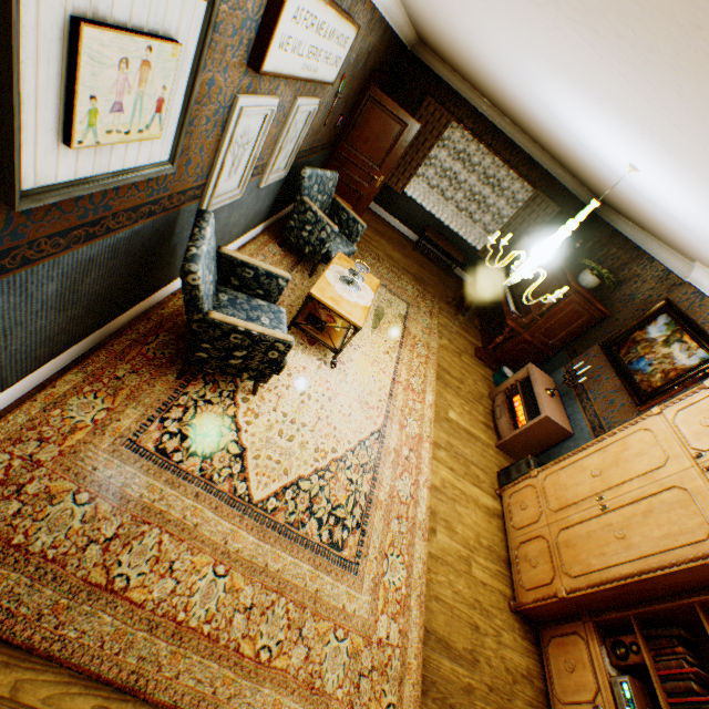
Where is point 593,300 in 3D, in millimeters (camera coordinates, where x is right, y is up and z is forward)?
(3888, 875, 5773)

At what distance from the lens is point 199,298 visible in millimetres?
2441

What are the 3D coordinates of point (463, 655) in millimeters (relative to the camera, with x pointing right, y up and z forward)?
(906, -2497, 2943)

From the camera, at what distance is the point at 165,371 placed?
3055 millimetres

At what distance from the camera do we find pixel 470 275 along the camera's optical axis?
959 cm

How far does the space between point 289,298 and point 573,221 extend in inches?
127

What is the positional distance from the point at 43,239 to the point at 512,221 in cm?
902

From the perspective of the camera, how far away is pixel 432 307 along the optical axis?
23.6ft

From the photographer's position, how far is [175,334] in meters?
3.35

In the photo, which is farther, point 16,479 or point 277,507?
point 277,507

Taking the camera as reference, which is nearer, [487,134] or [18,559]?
[18,559]

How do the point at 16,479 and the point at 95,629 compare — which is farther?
the point at 16,479

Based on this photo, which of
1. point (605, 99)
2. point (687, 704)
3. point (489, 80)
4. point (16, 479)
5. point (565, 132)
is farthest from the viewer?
point (489, 80)

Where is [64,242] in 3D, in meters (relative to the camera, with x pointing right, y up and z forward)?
(-1.56, 0.61, 1.91)

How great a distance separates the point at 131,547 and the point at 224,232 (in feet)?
10.4

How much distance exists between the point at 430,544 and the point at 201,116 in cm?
401

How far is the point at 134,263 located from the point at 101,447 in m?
1.35

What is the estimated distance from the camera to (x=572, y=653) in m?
3.10

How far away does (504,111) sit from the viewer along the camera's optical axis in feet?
21.0

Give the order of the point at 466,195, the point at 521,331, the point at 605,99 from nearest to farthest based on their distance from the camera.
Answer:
1. the point at 605,99
2. the point at 521,331
3. the point at 466,195

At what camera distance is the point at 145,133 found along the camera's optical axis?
1.80m

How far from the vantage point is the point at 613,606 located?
3.03 m

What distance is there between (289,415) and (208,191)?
2.12 meters
